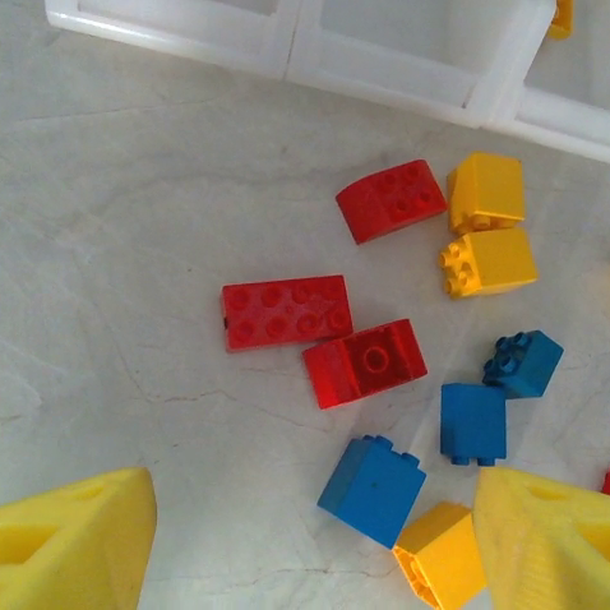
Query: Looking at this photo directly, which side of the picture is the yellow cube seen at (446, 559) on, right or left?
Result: right
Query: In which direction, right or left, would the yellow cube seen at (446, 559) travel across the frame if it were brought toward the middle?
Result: left
